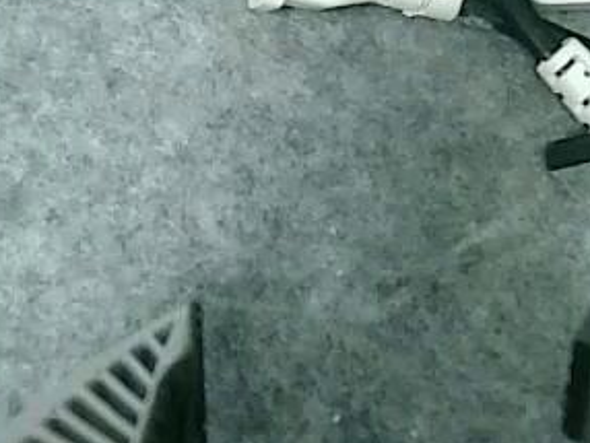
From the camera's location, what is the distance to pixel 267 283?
0.160 metres

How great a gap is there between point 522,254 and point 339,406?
0.045 m

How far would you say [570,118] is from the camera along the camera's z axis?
7.08 inches

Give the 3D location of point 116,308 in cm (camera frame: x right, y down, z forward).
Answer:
(-2.9, 1.4, 15.4)

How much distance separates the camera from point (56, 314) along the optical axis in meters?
0.151

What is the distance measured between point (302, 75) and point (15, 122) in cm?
5.1

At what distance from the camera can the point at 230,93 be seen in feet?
0.544

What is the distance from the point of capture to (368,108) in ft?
0.561

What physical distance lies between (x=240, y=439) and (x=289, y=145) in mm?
51

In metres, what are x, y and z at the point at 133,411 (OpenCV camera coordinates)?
(-0.018, 0.021, 0.105)

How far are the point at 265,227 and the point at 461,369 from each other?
0.139 ft

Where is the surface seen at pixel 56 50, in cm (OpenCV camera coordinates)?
(-4.1, -3.0, 16.1)

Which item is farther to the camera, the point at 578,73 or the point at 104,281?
the point at 578,73

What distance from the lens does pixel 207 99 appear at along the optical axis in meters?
0.165

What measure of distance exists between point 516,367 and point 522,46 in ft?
0.204

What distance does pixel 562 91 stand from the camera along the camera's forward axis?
0.583ft

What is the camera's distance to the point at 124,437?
10.2 centimetres

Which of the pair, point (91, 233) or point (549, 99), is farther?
point (549, 99)

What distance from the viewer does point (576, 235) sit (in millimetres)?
174
